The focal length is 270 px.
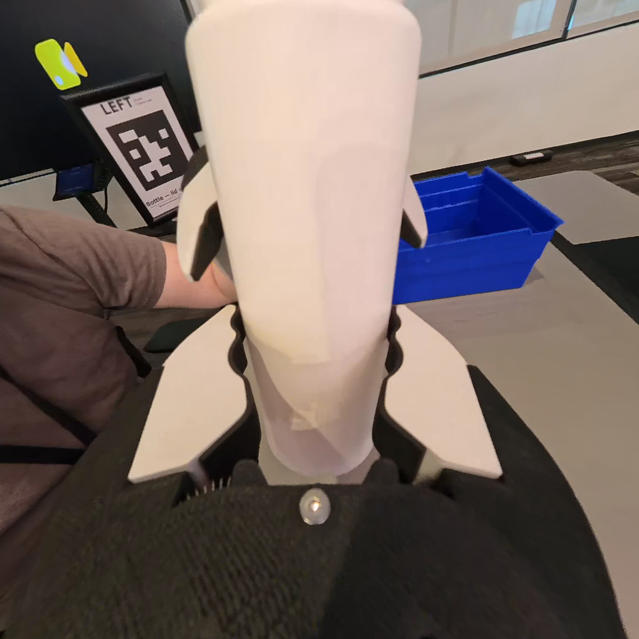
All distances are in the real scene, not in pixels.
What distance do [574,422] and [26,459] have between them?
1.772ft

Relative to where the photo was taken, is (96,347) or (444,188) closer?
(96,347)

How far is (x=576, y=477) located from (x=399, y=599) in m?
0.288

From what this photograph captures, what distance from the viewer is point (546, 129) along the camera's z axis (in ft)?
7.513

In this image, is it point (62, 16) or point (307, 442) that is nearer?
point (307, 442)

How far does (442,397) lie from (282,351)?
0.199ft

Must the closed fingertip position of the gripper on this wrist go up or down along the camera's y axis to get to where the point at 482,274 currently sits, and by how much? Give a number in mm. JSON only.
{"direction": "up", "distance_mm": 55}

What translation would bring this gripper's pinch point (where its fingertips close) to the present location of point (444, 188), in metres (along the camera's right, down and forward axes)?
(0.224, -0.226, 0.331)

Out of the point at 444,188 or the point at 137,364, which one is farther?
the point at 137,364

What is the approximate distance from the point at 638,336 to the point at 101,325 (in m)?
0.656

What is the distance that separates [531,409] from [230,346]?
1.011 feet

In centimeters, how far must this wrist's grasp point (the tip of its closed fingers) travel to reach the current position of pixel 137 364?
59.7

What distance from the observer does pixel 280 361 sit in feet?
0.371

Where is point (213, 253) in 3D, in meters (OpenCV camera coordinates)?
(-0.050, -0.031, 0.127)

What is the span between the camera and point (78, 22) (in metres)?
0.980

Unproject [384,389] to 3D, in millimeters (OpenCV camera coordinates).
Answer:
(19, 21, 80)

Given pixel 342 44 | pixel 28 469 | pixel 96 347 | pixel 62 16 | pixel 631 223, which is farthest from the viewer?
pixel 62 16

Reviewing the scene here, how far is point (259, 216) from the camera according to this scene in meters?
0.084

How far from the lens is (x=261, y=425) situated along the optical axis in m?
0.308

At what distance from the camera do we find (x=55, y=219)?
326mm

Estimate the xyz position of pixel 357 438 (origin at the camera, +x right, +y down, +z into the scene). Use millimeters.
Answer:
(20, 62, 141)

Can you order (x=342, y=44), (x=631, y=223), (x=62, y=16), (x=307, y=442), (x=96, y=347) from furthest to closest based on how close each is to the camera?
(x=62, y=16), (x=631, y=223), (x=96, y=347), (x=307, y=442), (x=342, y=44)

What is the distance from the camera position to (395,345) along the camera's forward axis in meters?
0.100

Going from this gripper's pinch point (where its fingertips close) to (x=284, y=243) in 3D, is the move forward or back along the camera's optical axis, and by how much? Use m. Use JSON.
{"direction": "back", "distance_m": 0.059}

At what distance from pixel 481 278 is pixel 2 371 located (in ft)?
1.841

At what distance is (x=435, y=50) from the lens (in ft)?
6.781

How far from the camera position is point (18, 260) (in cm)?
28.3
